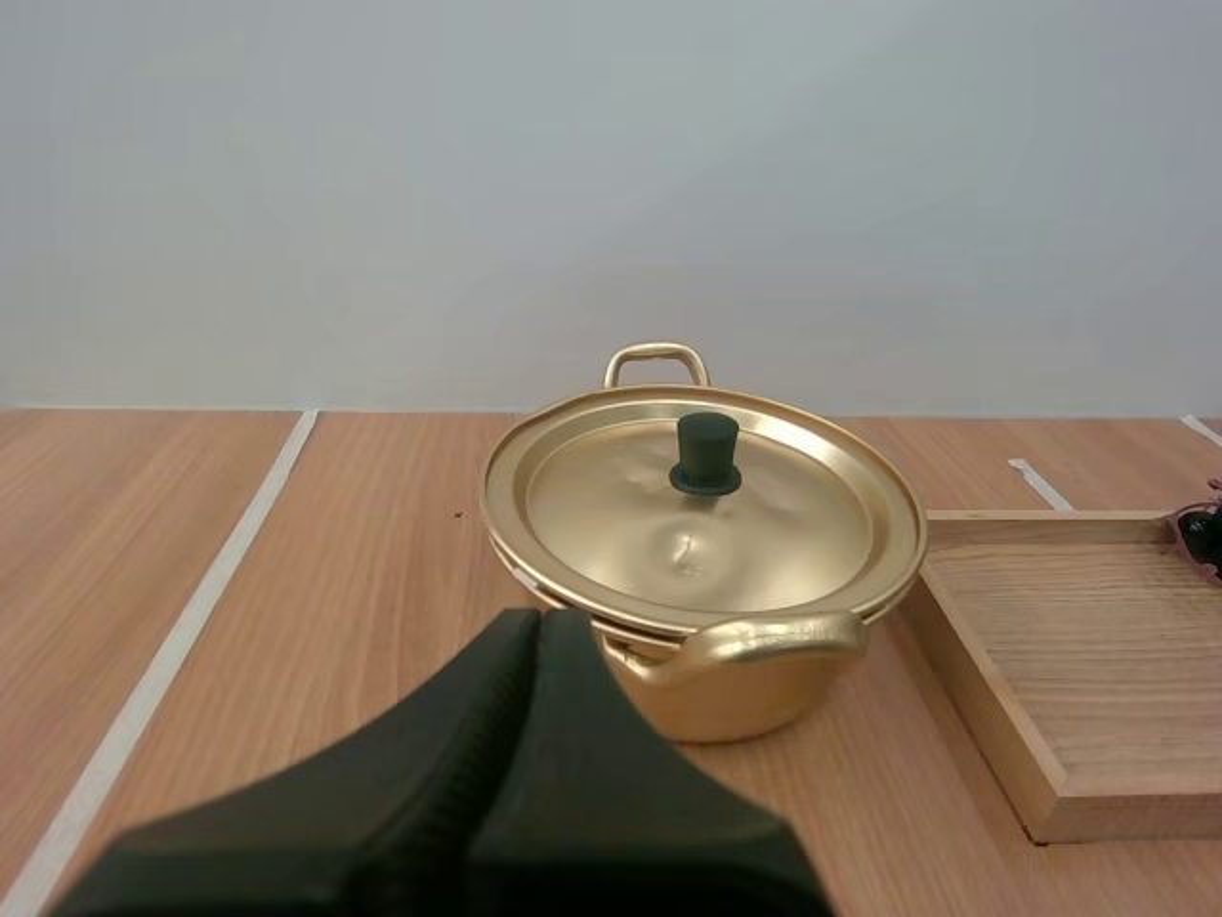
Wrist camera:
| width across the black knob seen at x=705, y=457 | 20 millimeters |
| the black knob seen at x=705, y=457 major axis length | 31 millimeters |
